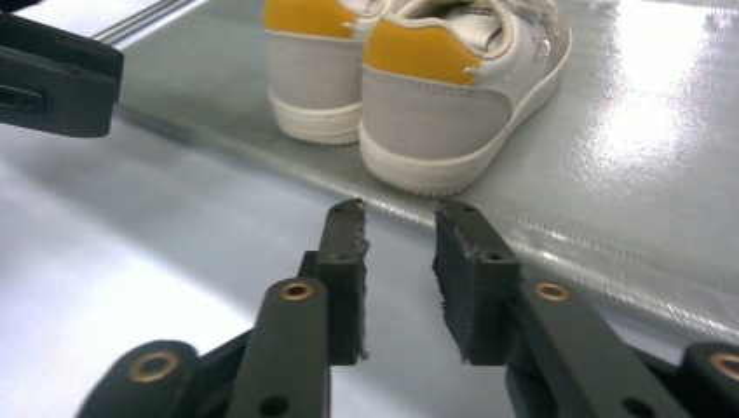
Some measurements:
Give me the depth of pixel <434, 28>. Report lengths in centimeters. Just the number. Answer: 12.7
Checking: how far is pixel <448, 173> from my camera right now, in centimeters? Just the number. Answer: 15.6
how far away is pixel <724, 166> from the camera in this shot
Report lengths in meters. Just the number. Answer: 0.165
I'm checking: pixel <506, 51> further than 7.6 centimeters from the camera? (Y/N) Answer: Y.
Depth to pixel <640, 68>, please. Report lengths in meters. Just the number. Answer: 0.215
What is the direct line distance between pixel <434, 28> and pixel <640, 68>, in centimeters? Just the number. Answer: 16.0
